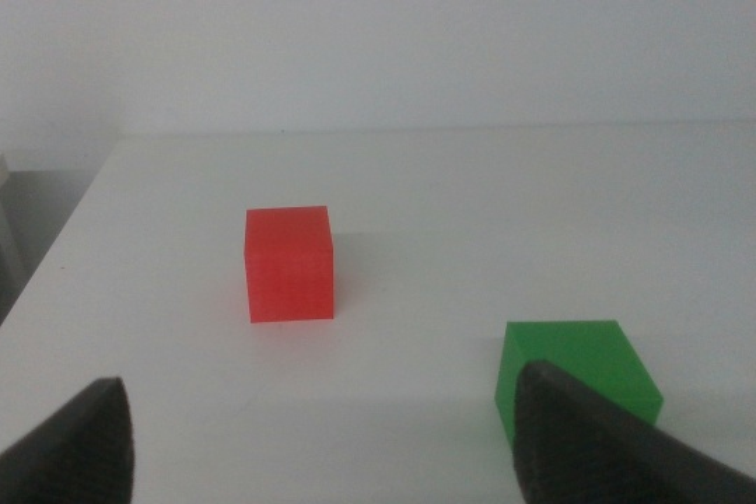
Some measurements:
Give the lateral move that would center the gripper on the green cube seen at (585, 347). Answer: 12.3 cm right
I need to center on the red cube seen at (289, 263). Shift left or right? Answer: left
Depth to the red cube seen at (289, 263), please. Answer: ~35.7 cm
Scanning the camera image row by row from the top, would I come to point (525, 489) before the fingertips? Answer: no
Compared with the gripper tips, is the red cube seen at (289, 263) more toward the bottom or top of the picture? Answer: top
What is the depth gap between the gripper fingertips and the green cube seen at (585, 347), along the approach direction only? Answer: ~15.5 cm
